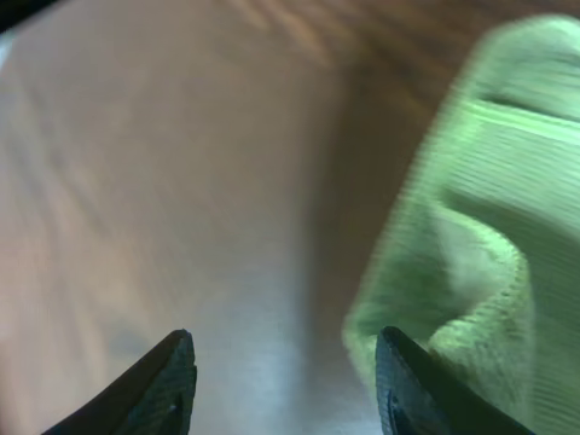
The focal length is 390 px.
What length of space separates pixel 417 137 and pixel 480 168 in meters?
0.030

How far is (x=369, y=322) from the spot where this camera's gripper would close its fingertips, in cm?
7.4

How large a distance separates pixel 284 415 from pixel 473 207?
12.0cm

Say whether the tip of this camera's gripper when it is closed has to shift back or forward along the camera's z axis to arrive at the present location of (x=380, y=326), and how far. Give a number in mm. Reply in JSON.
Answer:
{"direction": "forward", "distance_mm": 62}

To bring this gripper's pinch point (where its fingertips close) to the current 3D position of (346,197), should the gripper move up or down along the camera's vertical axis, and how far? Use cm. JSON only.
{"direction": "up", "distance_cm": 4.4}

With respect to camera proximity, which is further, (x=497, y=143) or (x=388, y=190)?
(x=388, y=190)

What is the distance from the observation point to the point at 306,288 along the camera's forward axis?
183mm

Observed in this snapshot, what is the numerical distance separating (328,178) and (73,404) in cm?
24.0

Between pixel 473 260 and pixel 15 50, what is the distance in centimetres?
62.7

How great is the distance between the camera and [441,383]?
0.222 ft

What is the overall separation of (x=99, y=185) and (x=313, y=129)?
19.8cm

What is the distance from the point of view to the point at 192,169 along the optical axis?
0.247 meters

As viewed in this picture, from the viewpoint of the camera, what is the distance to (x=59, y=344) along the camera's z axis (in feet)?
0.966

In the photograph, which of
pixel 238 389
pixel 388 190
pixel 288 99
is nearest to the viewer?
pixel 388 190

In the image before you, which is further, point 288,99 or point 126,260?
point 126,260

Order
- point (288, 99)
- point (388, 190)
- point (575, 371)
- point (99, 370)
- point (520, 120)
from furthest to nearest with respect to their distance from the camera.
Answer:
point (99, 370) > point (288, 99) > point (388, 190) > point (520, 120) > point (575, 371)

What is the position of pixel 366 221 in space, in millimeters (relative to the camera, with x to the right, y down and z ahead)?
(33, 2, 172)

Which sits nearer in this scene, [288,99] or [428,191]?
[428,191]

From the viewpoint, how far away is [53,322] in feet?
1.004

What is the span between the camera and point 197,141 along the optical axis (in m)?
0.250

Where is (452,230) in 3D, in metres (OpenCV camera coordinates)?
(0.060, 0.005, 0.145)

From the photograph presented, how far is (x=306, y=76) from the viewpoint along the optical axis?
209 millimetres

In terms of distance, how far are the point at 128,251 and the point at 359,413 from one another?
186 millimetres

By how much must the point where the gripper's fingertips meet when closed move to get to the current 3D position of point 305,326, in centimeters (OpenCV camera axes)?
(1.0, 1.5, 8.4)

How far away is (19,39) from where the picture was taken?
0.513 meters

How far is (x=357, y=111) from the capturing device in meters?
0.187

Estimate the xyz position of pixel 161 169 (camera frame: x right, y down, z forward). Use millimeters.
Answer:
(-88, -33, 266)
